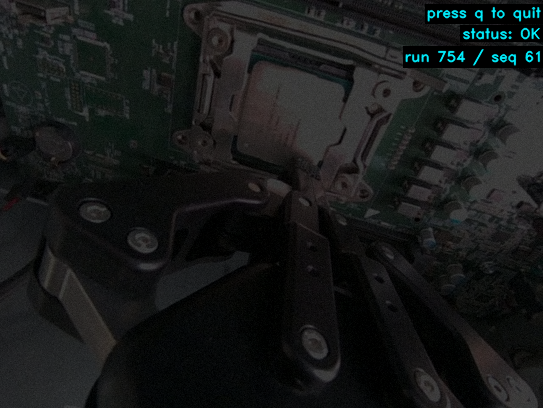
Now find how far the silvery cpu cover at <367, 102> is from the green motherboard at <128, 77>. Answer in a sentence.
The actual distance between the green motherboard at <128, 77> and the silvery cpu cover at <367, 102> is close to 10.7 centimetres.

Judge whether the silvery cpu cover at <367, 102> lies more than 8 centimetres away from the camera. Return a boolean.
True

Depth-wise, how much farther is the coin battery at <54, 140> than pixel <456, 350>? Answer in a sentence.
The range offset of the coin battery at <54, 140> beyond pixel <456, 350> is 8.4 centimetres.

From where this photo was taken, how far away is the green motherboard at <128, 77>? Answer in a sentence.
The estimated depth of the green motherboard at <128, 77> from the camera is 15.3 centimetres.

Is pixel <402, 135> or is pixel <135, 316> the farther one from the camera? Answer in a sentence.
Of pixel <402, 135> and pixel <135, 316>, the one farther from the camera is pixel <402, 135>.

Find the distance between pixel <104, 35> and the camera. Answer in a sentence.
In camera coordinates, pixel <104, 35> has a depth of 14.4 centimetres.

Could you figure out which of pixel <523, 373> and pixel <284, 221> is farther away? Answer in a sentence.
Given pixel <523, 373> and pixel <284, 221>, the farther one from the lens is pixel <523, 373>.

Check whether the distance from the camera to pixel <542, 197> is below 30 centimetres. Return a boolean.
True

